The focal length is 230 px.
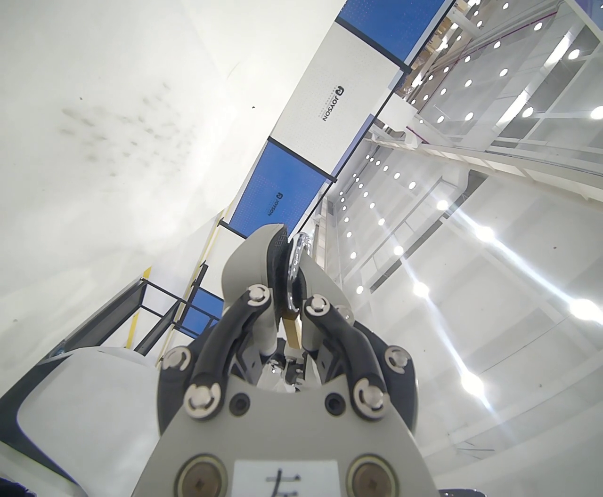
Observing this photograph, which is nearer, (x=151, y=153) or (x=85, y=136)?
(x=85, y=136)

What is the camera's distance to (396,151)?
9973mm

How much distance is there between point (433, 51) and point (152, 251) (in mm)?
13288

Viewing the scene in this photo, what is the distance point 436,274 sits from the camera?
25.817 feet

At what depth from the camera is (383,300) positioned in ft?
27.584

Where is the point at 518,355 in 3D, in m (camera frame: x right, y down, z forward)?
(5.616, 2.656, 5.185)

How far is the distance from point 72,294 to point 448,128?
11126 millimetres

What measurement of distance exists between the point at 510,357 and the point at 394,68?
7154 millimetres

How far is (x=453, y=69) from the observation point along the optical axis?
8.939m

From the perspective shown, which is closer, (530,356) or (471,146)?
(530,356)

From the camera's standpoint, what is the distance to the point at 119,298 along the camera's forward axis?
72.53 inches

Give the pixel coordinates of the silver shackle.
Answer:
[298, 257]

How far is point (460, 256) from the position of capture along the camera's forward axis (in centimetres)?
758.7

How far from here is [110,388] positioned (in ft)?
1.102

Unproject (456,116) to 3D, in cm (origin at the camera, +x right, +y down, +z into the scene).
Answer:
(619.5, -503.1, 817.0)

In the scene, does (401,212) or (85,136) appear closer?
(85,136)

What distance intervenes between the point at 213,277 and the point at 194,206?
4.566m

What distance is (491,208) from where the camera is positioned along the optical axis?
287.55 inches
